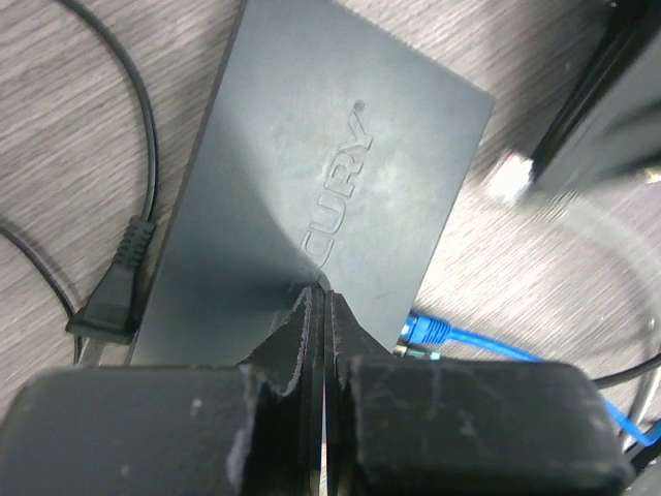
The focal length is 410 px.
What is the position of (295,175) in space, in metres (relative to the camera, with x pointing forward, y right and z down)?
(0.136, -0.012, -0.025)

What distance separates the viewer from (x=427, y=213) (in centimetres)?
15.7

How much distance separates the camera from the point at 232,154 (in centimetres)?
12.8

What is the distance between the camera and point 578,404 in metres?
0.032

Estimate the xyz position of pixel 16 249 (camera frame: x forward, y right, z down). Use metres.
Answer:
(0.136, -0.107, 0.000)

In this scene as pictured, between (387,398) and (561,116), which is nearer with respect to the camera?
(387,398)

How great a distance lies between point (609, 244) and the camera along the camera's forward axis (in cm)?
24.1

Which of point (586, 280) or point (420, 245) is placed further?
point (586, 280)

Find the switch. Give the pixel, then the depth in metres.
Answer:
(331, 155), 0.138 metres

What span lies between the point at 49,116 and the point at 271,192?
7.6 centimetres

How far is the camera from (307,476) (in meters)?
0.071

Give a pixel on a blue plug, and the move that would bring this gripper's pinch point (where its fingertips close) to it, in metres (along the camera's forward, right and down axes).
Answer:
(426, 332), offset (0.038, 0.047, 0.020)

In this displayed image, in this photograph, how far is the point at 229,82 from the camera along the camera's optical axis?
123 mm

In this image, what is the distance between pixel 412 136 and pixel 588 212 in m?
0.142

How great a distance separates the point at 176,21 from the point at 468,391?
149 mm

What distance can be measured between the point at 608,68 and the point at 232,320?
0.174 m

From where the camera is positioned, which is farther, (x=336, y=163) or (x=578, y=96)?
(x=578, y=96)

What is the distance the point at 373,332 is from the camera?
0.162m

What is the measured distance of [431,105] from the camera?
0.146 metres
